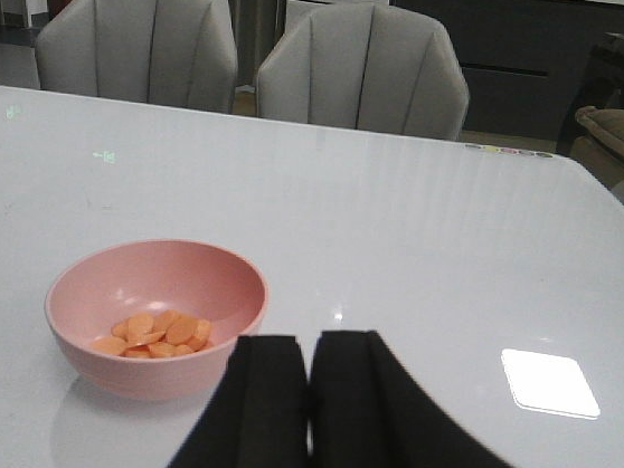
Prompt: Need depth of point (569, 137) from the camera. Use inches.
Response: ~67.4 inches

Prompt: Is point (261, 400) nearer to the camera than point (97, 312), or the other way round?
Response: point (261, 400)

Prompt: Camera-to-point (352, 391) range? Use inches.
Response: ~3.6 inches

Prompt: Distance between point (261, 400) and point (86, 139) please
Use inches.
Response: ~29.0 inches

Prompt: Can you tell how far point (349, 40) is from the camera? Use inches.
Response: ~51.3 inches

Prompt: Need depth of point (462, 385) from the camera. Use inches.
Response: ~15.4 inches

Prompt: the depth at point (86, 139)? Use inches.
Response: ~29.3 inches

Prompt: How much distance lies between point (352, 391) and point (97, 312), point to point? Use inches.
Response: ~12.7 inches

